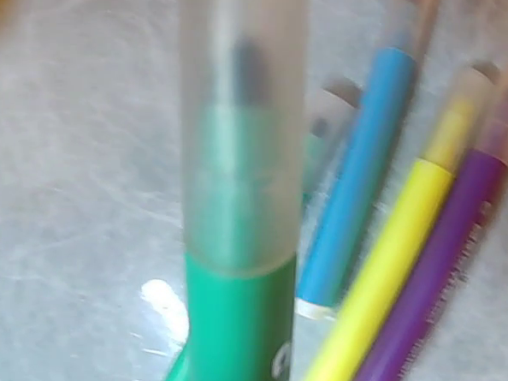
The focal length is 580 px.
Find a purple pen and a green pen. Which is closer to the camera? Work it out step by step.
Purple pen: at (457, 231), depth ≈ 17.9 cm
Green pen: at (241, 18), depth ≈ 6.2 cm
Compare the depths: 6.2 < 17.9
Closer: green pen
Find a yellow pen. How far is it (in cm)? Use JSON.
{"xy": [370, 298], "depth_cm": 18.5}
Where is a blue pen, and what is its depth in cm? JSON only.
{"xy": [404, 37], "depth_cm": 20.9}
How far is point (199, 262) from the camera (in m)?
0.07
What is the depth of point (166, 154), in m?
0.24
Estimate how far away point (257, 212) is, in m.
0.07
